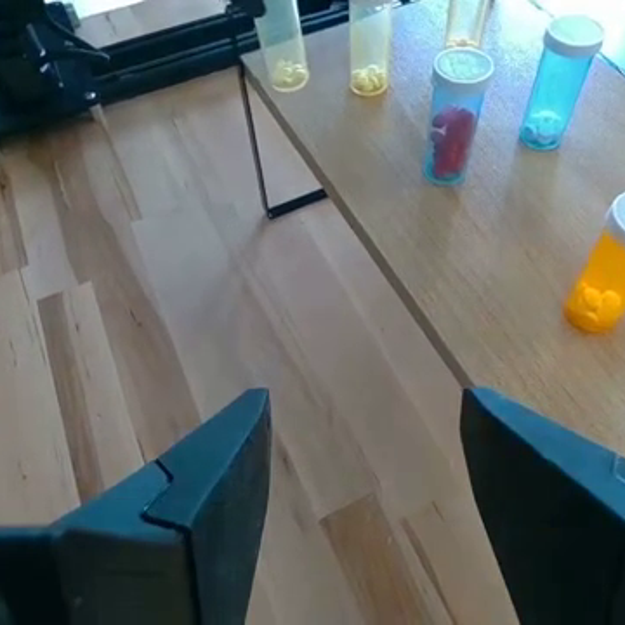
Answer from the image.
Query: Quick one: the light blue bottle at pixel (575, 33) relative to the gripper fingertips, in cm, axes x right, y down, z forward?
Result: (10.6, -14.7, 14.6)
